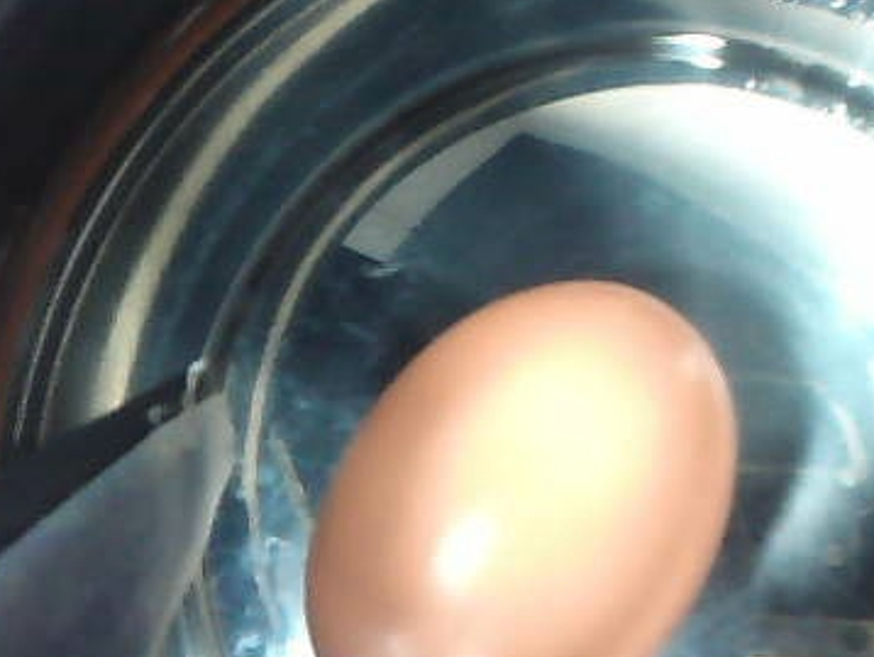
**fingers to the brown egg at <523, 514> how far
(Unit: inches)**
1.0 in

